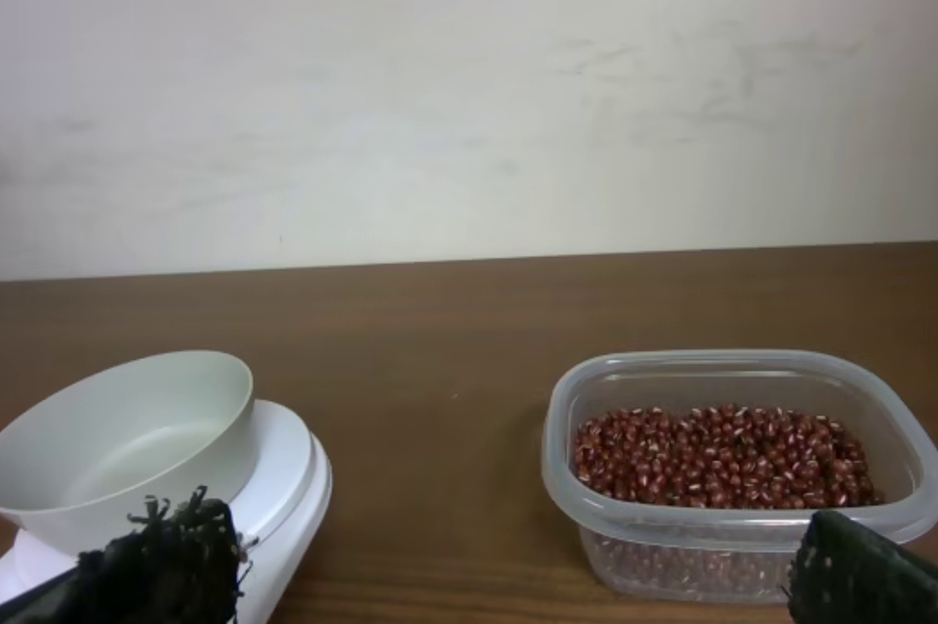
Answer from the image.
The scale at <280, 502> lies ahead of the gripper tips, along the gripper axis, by 15.5 centimetres.
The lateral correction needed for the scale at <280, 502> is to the left.
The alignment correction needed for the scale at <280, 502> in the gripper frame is 12.4 centimetres left and 13.3 centimetres down.
